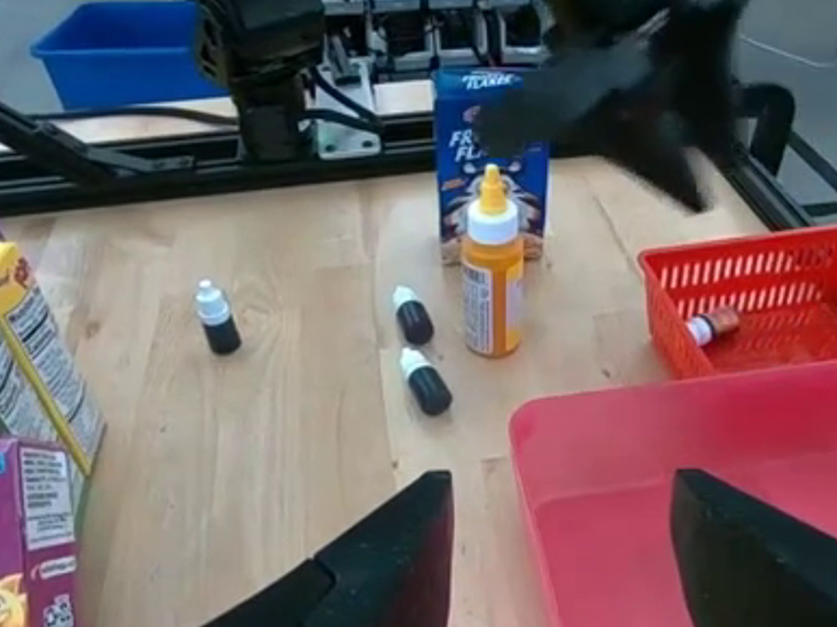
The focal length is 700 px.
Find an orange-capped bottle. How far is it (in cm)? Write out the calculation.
Location: (492, 277)
Endpoints: (461, 261), (524, 261)
Size in the image = 524 - 461 = 63 px
Actual size: about 3.5 cm
Distance = focal length * actual size / size in the image = 700 * 3.5 / 63 = 38.9 cm
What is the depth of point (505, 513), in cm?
35.3
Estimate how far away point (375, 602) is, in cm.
6.5
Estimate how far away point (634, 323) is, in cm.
45.4
